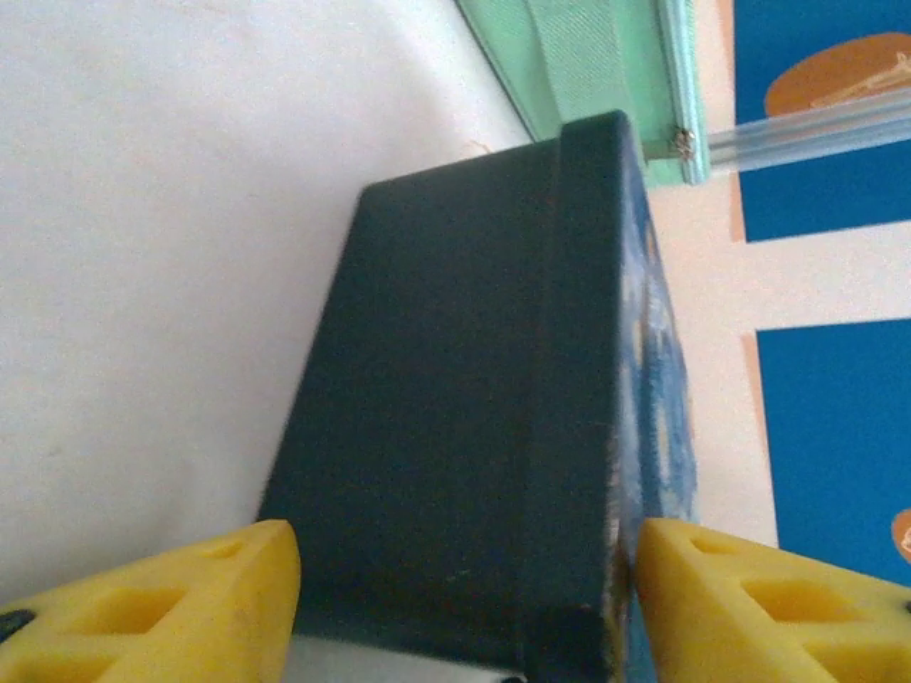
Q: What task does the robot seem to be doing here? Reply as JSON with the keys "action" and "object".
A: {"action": "picking up or placing", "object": "dark box-shaped container with a blue patterned face"}
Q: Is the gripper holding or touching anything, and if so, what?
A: The yellow fingers are on either side of a dark box-shaped object with a blue patterned face, though it isn't clear whether they are gripping it firmly.
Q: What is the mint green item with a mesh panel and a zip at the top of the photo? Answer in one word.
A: Pouch
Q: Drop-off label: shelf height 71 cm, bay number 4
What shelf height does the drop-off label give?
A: The label gives a shelf height of 71 cm.
Q: gap between jaw tips and the blue tin at (484, 384)? A rough figure will do. Reply in plain English.
A: About 3 cm from the blue tin at (484, 384).
